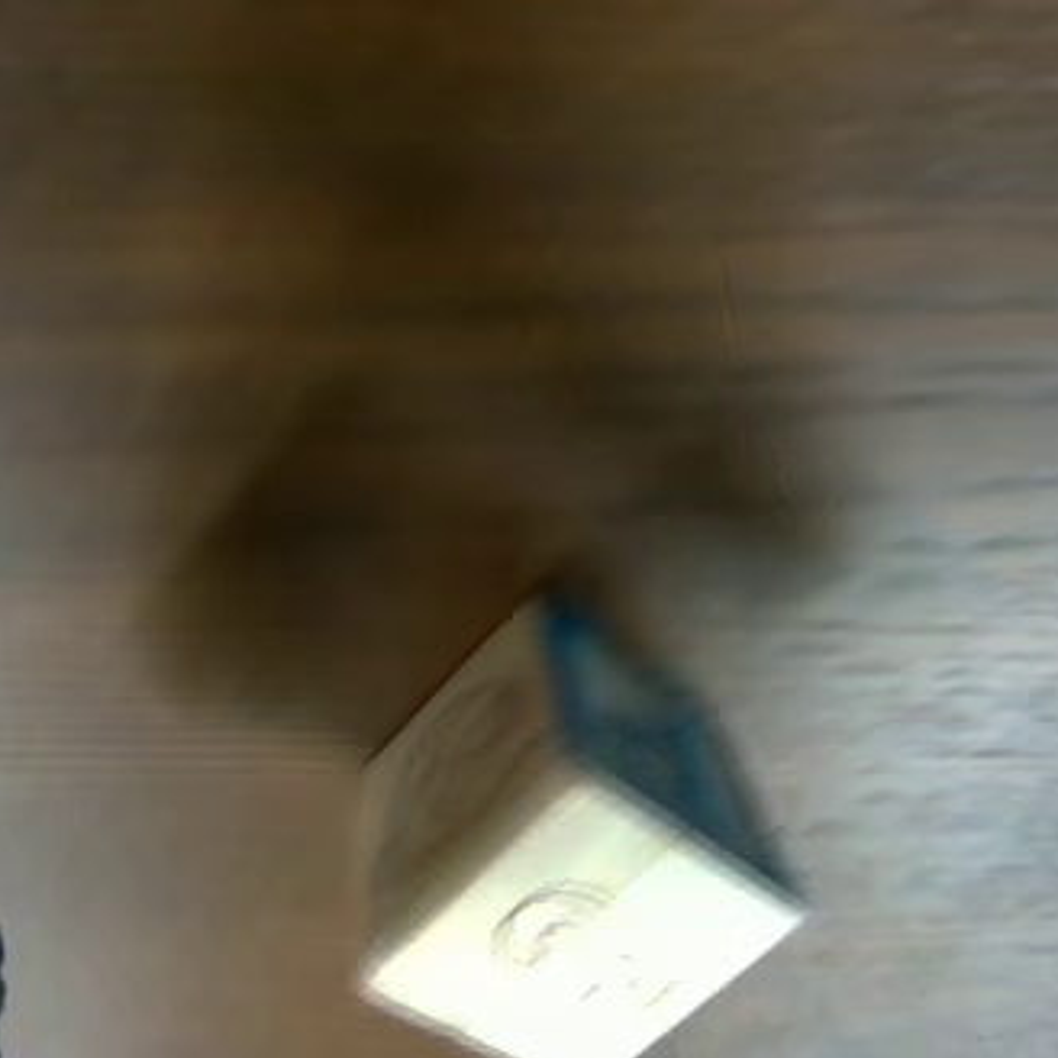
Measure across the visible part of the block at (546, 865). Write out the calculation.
Physical size ≈ 4.0 cm
Endpoints: (407, 726), (692, 1011)
Size in pixels = √((692 − 407)² + (1011 − 726)²) = 403 px
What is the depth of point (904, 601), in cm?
11.4
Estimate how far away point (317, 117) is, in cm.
8.6
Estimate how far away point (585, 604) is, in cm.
11.1
